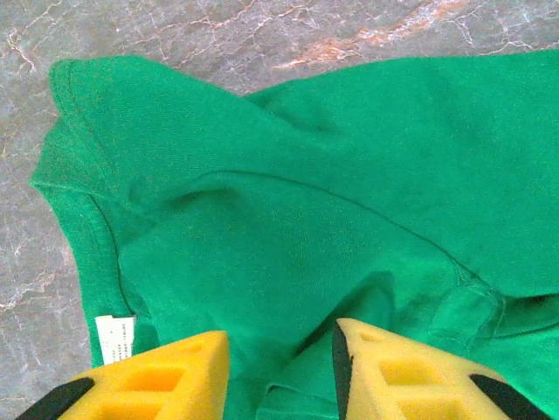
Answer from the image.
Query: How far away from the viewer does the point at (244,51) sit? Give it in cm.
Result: 16.6
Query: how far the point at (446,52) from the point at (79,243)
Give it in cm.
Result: 20.4
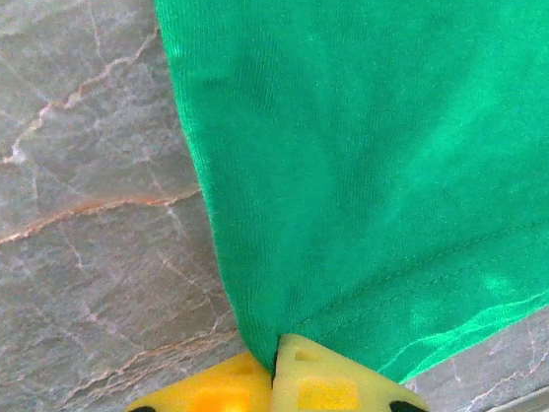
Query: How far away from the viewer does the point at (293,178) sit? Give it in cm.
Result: 8.7
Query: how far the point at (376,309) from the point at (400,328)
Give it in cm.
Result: 0.9
